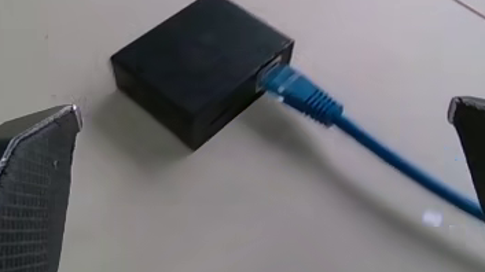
grip width for the small black box: 6 cm
depth to the small black box: 20 cm
